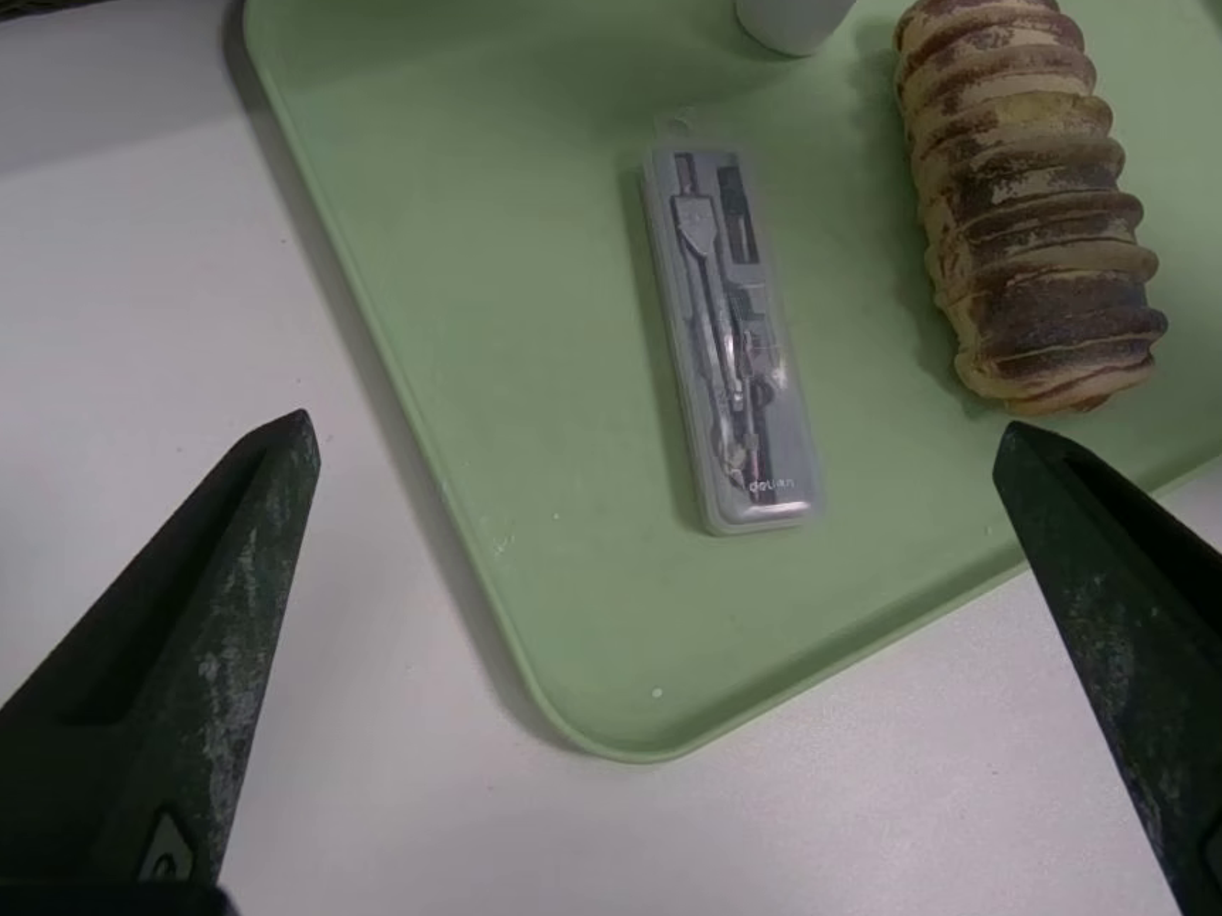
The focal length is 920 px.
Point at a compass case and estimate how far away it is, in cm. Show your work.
Location: (733, 341)
Edges: (690, 147), (767, 528)
Size in pixels = √((767 - 690)² + (528 - 147)²) = 389 px
Physical size ≈ 12.1 cm
Distance = focal length · physical size / size in pixels = 920 · 12.1 / 389 = 28.6 cm
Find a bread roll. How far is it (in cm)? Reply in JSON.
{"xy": [1025, 199], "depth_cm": 27.8}
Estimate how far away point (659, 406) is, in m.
0.276
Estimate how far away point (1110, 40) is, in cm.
35.7
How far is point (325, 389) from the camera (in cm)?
25.8
